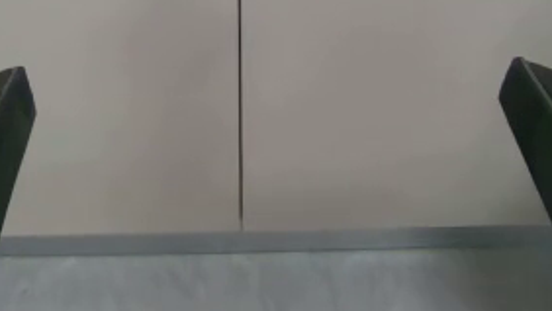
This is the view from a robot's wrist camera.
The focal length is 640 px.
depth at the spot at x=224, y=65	23 inches
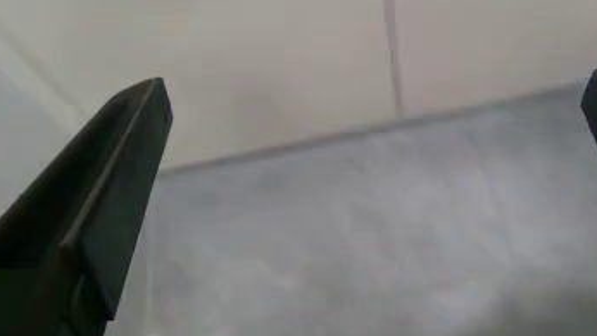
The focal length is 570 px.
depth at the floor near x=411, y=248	32 inches
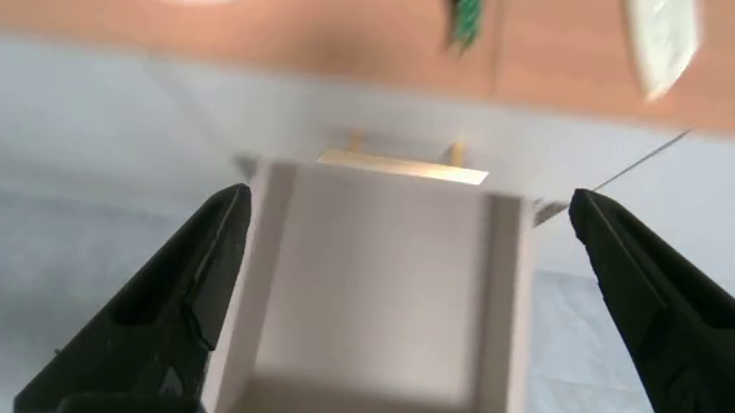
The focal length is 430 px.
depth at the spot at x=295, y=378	24 inches
